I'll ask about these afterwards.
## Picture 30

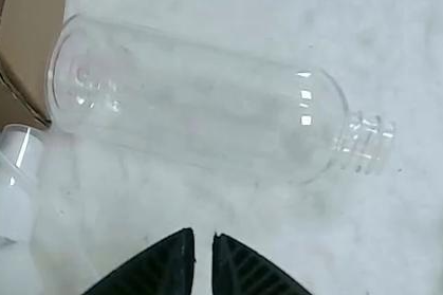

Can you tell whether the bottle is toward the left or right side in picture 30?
left
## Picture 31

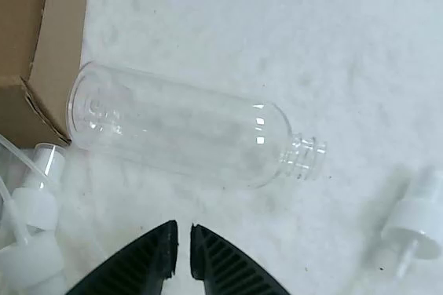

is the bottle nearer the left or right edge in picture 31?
left
